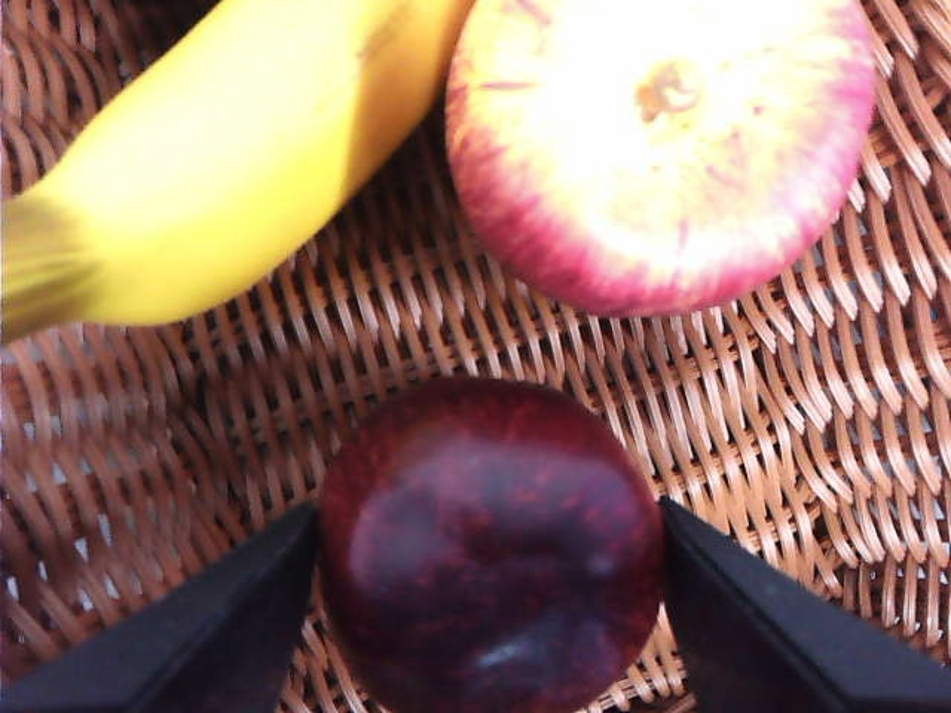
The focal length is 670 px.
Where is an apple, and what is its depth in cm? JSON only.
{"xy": [661, 141], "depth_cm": 9.9}
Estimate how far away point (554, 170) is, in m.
0.099
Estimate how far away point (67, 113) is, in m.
0.141
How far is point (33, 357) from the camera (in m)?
0.119
